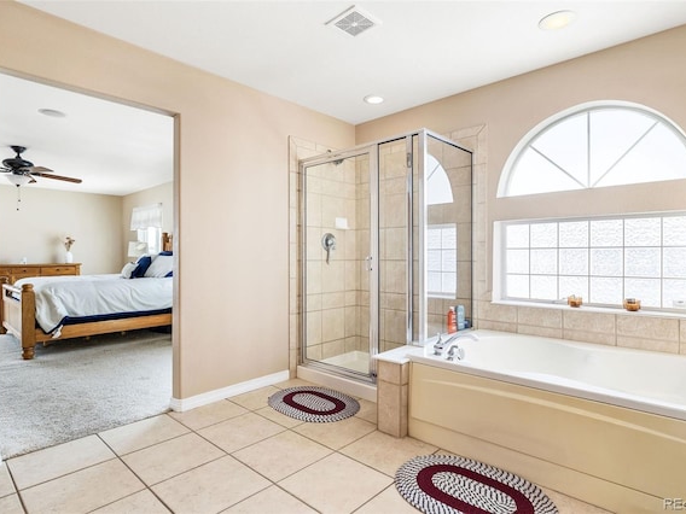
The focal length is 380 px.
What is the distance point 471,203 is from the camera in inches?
126

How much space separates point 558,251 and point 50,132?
5.29m

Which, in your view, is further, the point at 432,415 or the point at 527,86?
the point at 527,86

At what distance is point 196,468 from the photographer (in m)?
2.08

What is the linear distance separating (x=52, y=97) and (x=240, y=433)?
3.29 metres

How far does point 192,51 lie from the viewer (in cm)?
269

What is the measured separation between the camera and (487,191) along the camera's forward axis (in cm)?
314

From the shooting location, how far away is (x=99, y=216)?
27.9 feet

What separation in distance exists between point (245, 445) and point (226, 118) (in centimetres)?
241

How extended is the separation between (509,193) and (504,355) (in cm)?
130

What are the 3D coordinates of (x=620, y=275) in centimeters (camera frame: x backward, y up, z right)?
(-265, -13, 196)

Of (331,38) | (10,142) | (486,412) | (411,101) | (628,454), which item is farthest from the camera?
(10,142)

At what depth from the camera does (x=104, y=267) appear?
865cm

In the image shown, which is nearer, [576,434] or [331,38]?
[576,434]

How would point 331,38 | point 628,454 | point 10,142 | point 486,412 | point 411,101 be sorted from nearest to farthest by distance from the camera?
1. point 628,454
2. point 486,412
3. point 331,38
4. point 411,101
5. point 10,142

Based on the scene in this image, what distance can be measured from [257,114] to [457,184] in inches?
70.9

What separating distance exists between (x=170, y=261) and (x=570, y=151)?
17.3 feet

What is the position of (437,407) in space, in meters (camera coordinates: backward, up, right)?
(-2.27, -0.90, 0.57)

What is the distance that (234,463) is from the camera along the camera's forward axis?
213 cm

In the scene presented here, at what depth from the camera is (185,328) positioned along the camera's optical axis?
2.86 m

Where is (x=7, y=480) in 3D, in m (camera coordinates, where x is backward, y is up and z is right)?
(-1.99, -1.13, -1.68)

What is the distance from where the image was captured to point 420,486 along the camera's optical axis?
1863 mm

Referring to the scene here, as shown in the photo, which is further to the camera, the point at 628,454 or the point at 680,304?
the point at 680,304
